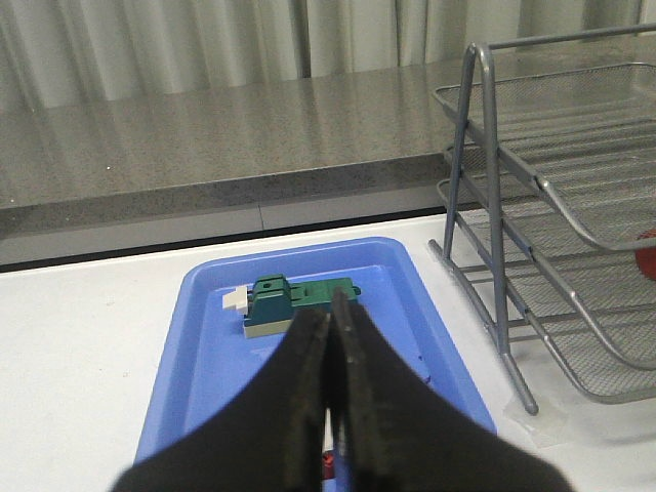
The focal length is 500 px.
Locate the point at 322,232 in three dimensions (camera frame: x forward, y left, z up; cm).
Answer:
(72.3, 0.9, -1.3)

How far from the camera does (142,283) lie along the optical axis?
0.646 meters

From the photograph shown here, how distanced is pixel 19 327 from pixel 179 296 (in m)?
0.202

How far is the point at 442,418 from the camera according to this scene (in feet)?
0.239

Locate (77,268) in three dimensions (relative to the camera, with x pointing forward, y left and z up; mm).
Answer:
(697, 346, -62)

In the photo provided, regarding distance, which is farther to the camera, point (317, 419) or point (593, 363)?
point (593, 363)

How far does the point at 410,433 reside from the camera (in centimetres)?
6.9

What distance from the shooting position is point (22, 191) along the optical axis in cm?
71.7

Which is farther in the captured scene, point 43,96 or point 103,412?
point 43,96

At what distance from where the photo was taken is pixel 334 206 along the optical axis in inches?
28.25

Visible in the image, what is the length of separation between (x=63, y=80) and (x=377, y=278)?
98.7cm

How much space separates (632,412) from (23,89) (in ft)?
4.383

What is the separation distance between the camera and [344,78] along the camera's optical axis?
1.206 meters

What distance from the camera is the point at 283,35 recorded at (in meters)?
1.198

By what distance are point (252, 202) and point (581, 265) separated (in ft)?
1.364

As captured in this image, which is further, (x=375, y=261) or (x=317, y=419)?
(x=375, y=261)

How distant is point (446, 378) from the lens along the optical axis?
1.383 ft

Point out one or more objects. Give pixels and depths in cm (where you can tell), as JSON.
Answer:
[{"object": "rack", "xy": [483, 155]}, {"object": "blue bin", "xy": [206, 349], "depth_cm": 51.5}]
